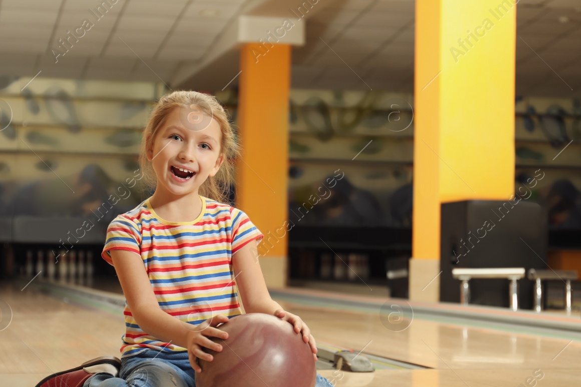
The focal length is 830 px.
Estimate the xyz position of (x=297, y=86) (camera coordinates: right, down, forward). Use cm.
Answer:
(10, -146, 1132)

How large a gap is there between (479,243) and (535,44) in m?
4.72

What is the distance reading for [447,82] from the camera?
17.8ft

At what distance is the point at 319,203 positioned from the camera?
1157cm

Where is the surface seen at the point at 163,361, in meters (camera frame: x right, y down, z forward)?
(-0.26, 0.34, 1.67)

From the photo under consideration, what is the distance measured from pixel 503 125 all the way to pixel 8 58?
21.8 feet

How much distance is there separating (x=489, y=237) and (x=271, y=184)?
4.04m

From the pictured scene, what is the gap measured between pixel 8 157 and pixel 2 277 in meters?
1.59

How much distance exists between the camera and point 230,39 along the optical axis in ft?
28.7

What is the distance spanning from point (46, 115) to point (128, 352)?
9.69 metres

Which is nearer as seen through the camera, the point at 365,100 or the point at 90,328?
the point at 90,328

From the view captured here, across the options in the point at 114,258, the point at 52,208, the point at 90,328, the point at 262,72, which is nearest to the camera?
the point at 114,258

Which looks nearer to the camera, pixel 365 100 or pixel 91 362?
pixel 91 362

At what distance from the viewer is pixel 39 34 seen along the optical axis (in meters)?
8.82

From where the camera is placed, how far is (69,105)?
432 inches

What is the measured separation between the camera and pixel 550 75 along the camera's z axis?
10.7 m

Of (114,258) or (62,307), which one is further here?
(62,307)

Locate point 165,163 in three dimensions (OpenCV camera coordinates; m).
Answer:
(-0.26, -0.06, 1.70)

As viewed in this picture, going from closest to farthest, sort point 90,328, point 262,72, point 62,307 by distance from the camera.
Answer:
1. point 90,328
2. point 62,307
3. point 262,72

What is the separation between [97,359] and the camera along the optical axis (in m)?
1.72

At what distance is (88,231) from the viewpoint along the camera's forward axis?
11111 mm

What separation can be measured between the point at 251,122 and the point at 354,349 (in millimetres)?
5972

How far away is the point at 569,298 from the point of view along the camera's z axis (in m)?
5.41
